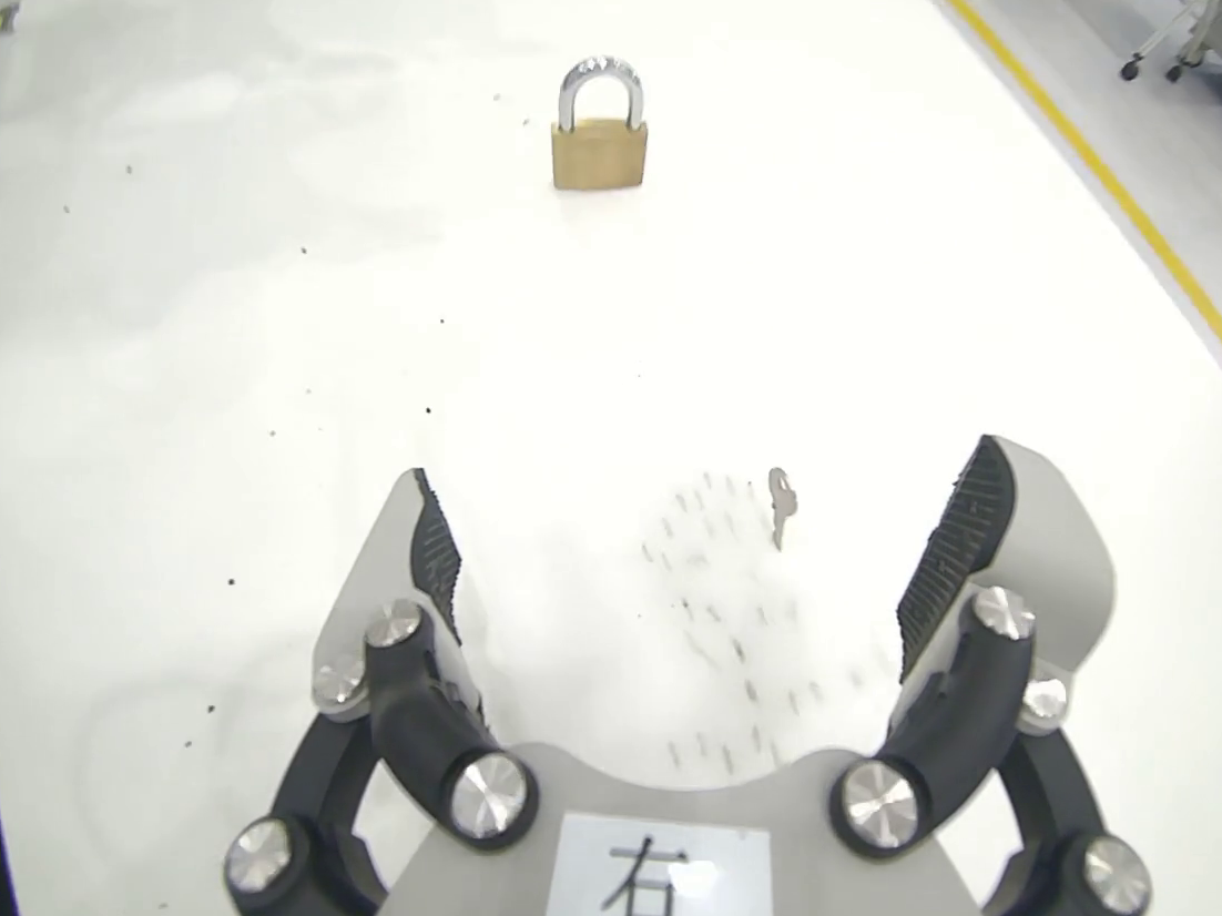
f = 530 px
Does the brass padlock seen at (601,140) have a width larger than 9.1 cm? -> No.
please estimate depth for the small key seen at (777,504)
Answer in a sentence. -> Looking through the camera, the small key seen at (777,504) is about 21.9 cm away.
Depth estimate for the brass padlock seen at (601,140), please. Answer in a sentence. -> From the viewpoint of this photo, the brass padlock seen at (601,140) is 24.1 cm away.
